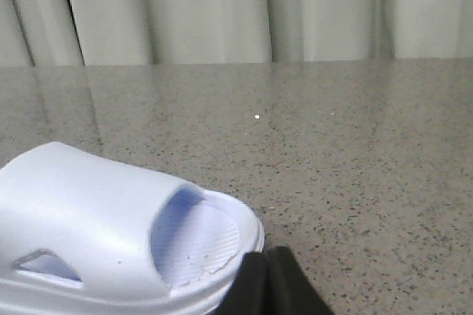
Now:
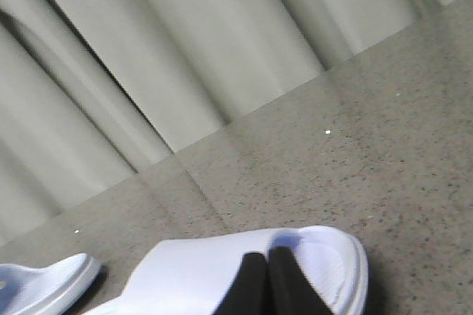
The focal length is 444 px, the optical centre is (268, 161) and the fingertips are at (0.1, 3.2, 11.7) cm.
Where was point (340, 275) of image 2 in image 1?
[232, 246]
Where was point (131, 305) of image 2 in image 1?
out of view
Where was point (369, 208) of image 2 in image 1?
[274, 199]
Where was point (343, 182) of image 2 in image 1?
[256, 167]
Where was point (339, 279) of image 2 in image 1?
[230, 249]
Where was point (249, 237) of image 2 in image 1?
[156, 176]
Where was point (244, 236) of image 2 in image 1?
[150, 173]
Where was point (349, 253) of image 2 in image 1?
[250, 230]
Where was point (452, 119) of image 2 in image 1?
[372, 155]
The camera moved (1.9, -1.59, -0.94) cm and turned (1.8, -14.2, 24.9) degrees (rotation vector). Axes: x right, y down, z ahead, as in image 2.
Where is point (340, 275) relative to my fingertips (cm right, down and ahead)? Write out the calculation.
Match in image 1: (232, 246)
Lens distortion: small
Corrected for the turn = (232, 246) rotated by (-1.8, 14.2, -24.9) degrees = (383, 246)
Shift in x = 383 - 340 = 43 px
Pixels from centre = 383 - 268 = 115 px
Depth = (focal length * move right - pixels from centre * move ahead) / shift = (444 * 1.9 - 115 * (-0.94)) / 43 = (843.6 - (-108.1)) / 43 = 951.7 / 43 = 22.1 cm
Right of the camera = (x - centre x) * depth / focal length = (340 - 268) * 22.1 / 444 = 3.6 cm
Down from the camera = (y - centre y) * depth / focal length = (275 - 161) * 22.1 / 444 = 5.7 cm
Offset = (right, down, depth) - fingertips = (3.6, 5.7, 22.1) - (0.1, 3.2, 11.7) = (3.5, 2.5, 10.4) cm
If I closed now, would that point be between the fingertips? no
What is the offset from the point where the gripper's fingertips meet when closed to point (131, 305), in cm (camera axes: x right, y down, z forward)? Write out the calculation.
Match in image 1: out of view, so can't triangulate
Estimated depth ~ 22.6 cm
Right of the camera = (x - centre x) * depth / focal length = (131 - 268) * 22.6 / 444 = -7.0 cm
Down from the camera = (y - centre y) * depth / focal length = (305 - 161) * 22.6 / 444 = 7.3 cm
Offset = (right, down, depth) - fingertips = (-7.0, 7.3, 22.6) - (0.1, 3.2, 11.7) = (-7.1, 4.1, 10.9) cm
If I closed now, would that point be between the fingertips? no
